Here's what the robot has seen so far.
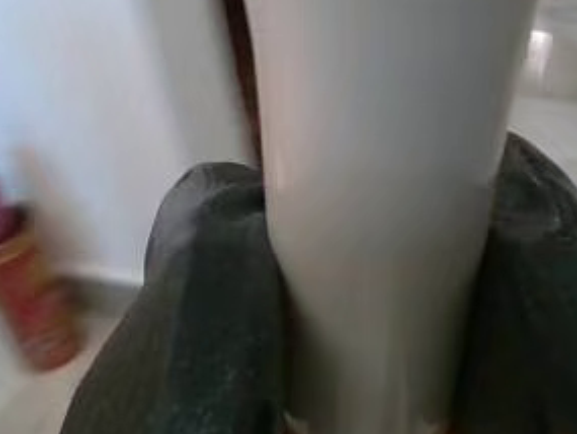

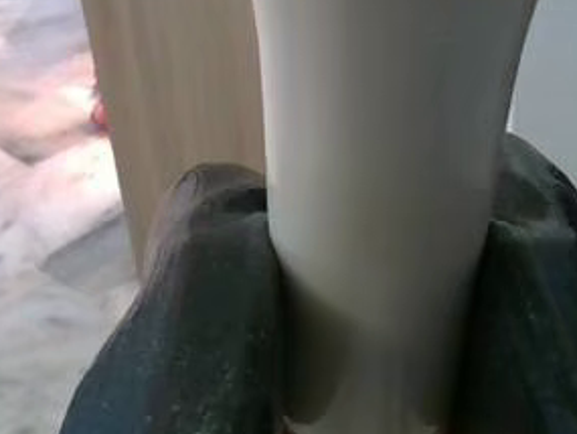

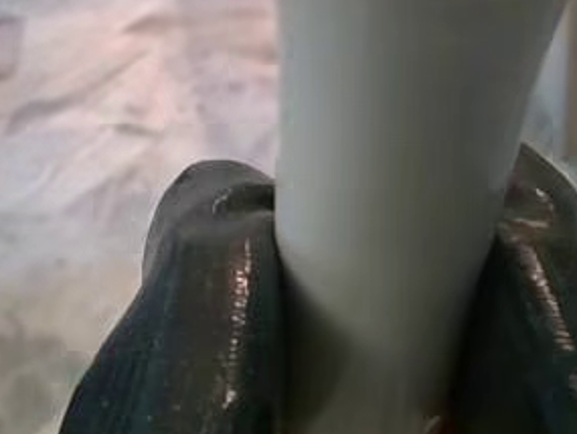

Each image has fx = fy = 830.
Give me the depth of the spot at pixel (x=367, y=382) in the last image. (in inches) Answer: roughly 3.2 inches
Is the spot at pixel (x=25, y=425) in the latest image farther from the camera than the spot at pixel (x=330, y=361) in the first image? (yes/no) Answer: yes
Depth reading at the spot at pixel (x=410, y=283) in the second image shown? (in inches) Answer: roughly 2.9 inches
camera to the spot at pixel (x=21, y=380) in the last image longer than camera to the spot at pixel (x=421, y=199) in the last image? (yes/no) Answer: yes
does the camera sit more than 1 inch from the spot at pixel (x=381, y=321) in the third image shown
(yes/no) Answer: yes
